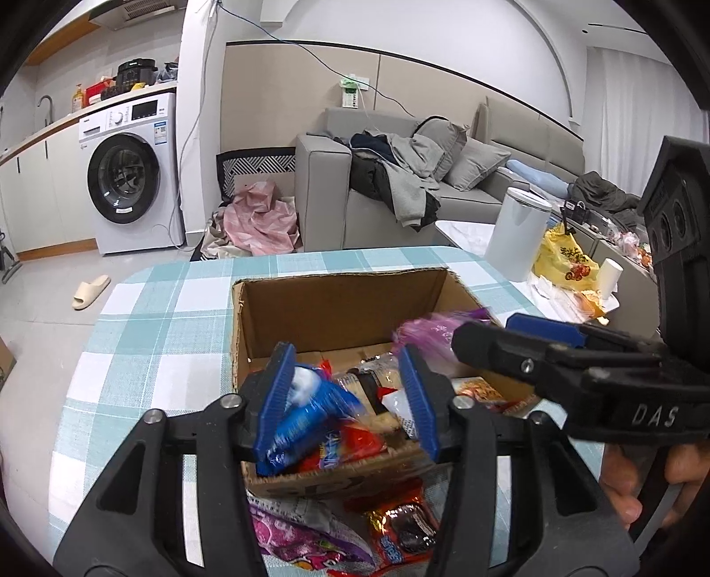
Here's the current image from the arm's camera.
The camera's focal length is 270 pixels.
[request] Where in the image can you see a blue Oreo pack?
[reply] (306,413)
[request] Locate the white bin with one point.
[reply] (515,231)
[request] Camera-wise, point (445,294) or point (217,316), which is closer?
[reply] Point (445,294)
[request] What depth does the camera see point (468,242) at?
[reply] 825mm
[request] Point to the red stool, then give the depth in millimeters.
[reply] I'd need a view that shows the red stool, and this one doesn't.
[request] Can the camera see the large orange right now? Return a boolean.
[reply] False
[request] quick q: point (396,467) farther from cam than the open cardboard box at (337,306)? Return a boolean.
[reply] False
